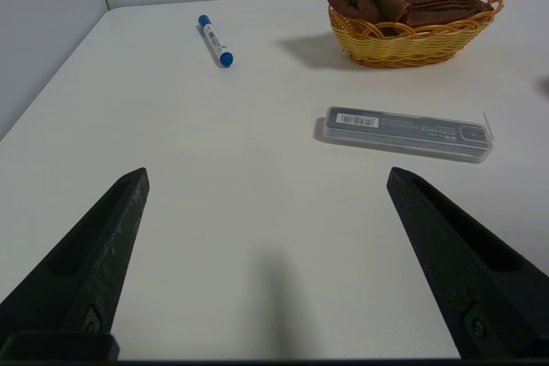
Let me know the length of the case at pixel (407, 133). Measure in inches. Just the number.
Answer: 5.1
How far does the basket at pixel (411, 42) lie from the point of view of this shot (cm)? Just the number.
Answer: 33.3
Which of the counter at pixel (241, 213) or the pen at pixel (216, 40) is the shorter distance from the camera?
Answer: counter
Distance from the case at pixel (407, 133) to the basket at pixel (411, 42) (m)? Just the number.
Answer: 0.130
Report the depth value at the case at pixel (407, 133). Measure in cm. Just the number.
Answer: 26.6
